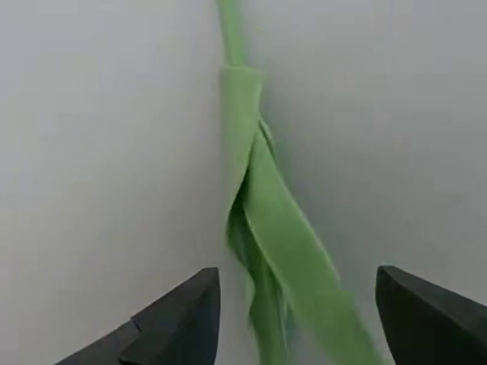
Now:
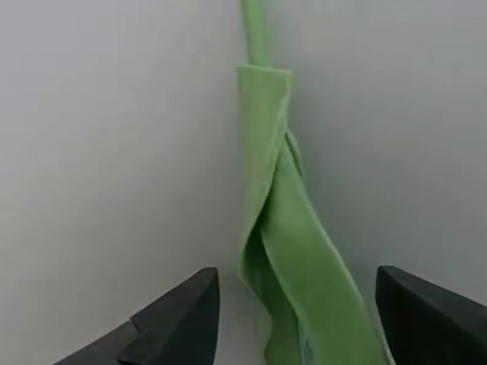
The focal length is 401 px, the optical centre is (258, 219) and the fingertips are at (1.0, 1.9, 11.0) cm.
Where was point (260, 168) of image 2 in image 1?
[238, 152]
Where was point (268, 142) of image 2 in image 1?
[244, 129]
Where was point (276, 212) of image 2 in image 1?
[254, 188]
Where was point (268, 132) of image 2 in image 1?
[244, 123]
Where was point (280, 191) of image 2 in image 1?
[256, 171]
